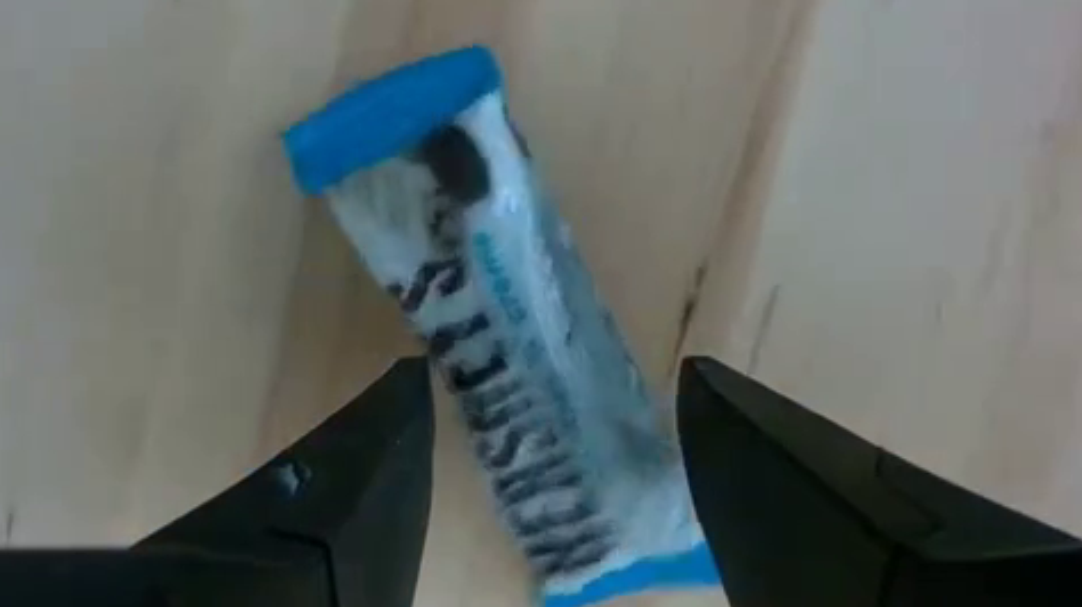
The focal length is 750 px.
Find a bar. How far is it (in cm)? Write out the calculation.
Pixel: (498, 332)
Opposite edges: (375, 76), (621, 593)
Size in the image = √((621 - 375)² + (593 - 76)²) = 573 px
True size ≈ 8.6 cm
Distance = focal length · true size / size in the image = 750 · 8.6 / 573 = 11.3 cm
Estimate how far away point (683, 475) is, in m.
0.108
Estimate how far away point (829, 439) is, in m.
0.078
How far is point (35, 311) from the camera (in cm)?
11.8
